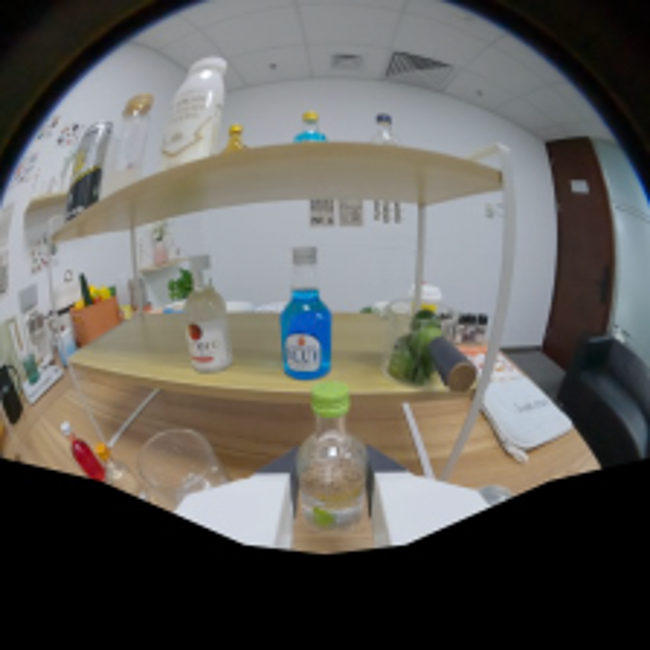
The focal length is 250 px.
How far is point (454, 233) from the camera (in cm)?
181.4
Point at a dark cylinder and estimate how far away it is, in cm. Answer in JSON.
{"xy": [454, 364], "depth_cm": 12.4}
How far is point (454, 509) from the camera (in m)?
0.056
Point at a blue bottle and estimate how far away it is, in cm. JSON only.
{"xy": [306, 335], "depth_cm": 18.0}
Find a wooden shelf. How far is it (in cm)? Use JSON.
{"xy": [262, 358], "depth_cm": 22.9}
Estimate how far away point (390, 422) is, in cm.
36.6
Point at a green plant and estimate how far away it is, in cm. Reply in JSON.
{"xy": [416, 355], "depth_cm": 17.4}
